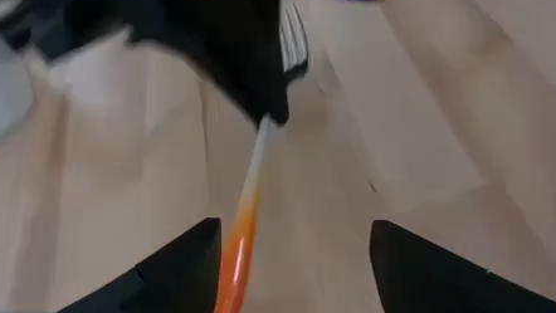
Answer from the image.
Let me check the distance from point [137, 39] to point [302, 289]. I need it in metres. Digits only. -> 0.138
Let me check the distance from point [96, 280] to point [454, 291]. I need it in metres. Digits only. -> 0.211
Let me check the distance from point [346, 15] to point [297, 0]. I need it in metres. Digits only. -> 0.049
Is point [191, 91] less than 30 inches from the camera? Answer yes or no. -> Yes
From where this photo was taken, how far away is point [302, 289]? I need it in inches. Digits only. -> 7.2
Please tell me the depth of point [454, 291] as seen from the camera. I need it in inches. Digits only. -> 2.7
